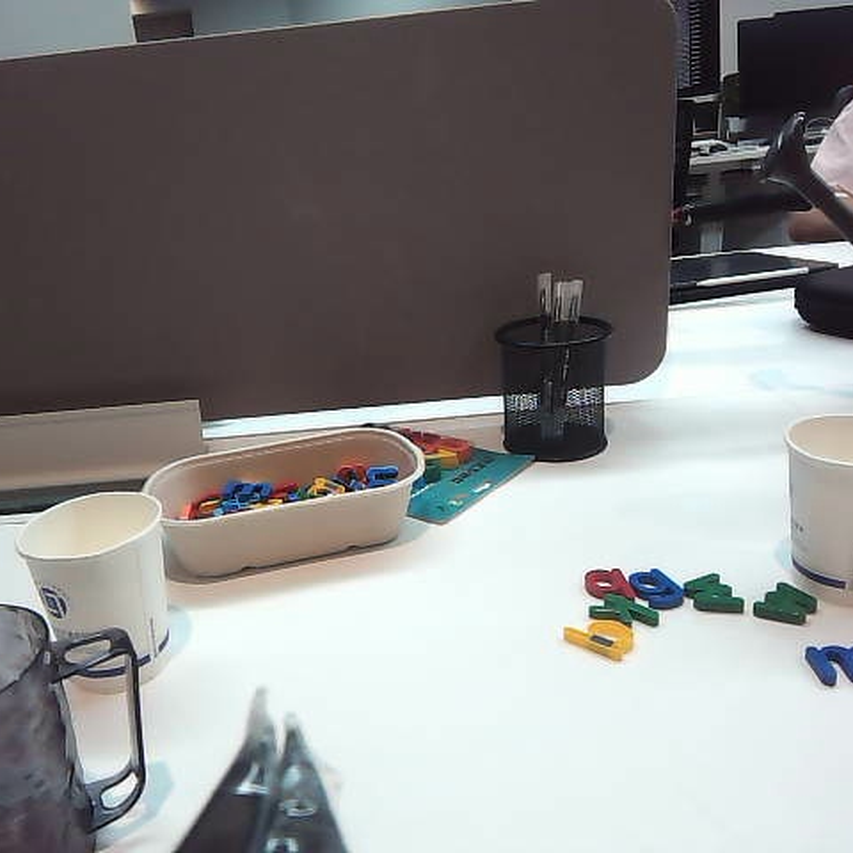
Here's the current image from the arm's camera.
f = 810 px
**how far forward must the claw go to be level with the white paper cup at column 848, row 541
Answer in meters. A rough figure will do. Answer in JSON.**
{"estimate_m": 0.27}

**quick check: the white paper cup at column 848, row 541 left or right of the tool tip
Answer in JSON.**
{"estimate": "right"}

